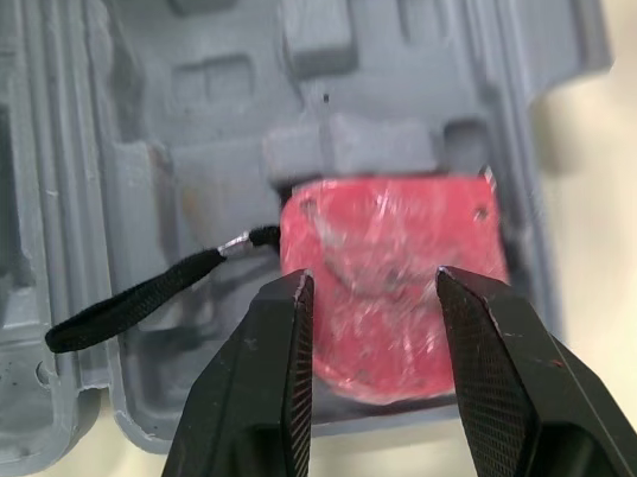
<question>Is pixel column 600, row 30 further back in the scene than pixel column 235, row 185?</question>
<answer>no</answer>
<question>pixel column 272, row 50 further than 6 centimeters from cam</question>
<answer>yes</answer>
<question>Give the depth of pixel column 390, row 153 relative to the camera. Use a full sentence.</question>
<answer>Pixel column 390, row 153 lies at roughly 12.2 centimeters from the camera.</answer>
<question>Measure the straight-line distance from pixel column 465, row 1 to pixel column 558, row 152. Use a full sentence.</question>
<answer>distance from pixel column 465, row 1 to pixel column 558, row 152 is roughly 5.3 centimeters</answer>
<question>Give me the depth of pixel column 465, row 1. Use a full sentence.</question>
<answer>The z-distance from the camera to pixel column 465, row 1 is 13.8 centimeters.</answer>
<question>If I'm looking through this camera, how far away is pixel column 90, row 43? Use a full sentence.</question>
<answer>The camera is separated from pixel column 90, row 43 by 13.7 centimeters.</answer>
